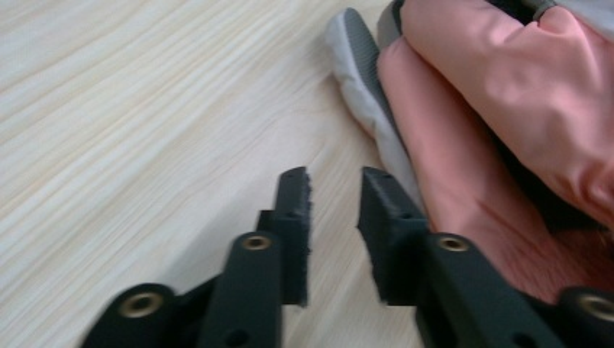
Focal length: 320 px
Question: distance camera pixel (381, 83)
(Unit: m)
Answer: Approximately 0.171 m.

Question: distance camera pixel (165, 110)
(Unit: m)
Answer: Approximately 0.158 m.

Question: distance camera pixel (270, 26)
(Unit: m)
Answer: Approximately 0.196 m.

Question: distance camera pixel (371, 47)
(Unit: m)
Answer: Approximately 0.183 m.

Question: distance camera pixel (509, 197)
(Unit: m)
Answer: Approximately 0.131 m.

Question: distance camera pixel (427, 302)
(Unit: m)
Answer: Approximately 0.071 m.

